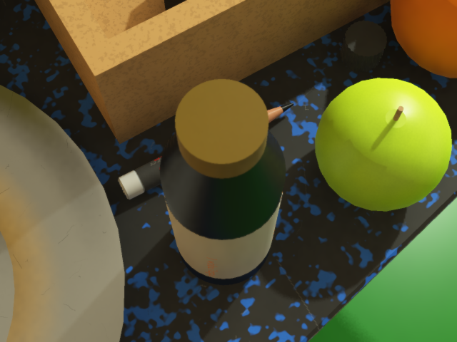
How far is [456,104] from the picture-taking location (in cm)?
38.4

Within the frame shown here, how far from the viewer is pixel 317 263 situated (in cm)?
35.2

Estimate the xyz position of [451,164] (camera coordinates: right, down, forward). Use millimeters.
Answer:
(118, -3, 371)

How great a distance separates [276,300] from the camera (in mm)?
346

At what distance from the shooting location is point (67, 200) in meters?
0.351

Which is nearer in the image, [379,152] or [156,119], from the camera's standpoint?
[379,152]

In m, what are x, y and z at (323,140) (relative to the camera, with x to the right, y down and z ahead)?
(0.045, -0.014, 0.331)

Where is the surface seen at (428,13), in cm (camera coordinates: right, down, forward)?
(9.7, -7.7, 34.1)

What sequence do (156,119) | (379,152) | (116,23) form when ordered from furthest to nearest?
(116,23)
(156,119)
(379,152)

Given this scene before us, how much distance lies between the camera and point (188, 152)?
22.3 centimetres

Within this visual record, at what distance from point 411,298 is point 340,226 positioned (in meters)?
0.789

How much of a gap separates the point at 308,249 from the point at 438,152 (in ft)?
0.267

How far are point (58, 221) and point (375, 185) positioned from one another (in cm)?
15.5

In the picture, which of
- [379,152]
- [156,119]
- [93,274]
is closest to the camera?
[379,152]

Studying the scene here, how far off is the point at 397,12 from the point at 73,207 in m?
0.191

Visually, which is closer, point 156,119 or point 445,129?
point 445,129

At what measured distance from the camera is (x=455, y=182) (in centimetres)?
36.8

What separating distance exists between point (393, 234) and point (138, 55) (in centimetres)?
15.6

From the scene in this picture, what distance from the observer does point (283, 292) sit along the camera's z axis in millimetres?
347

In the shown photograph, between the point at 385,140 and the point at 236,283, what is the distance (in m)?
0.102

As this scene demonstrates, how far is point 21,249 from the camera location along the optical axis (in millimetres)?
348

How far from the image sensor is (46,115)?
14.39 inches

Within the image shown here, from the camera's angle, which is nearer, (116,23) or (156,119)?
(156,119)
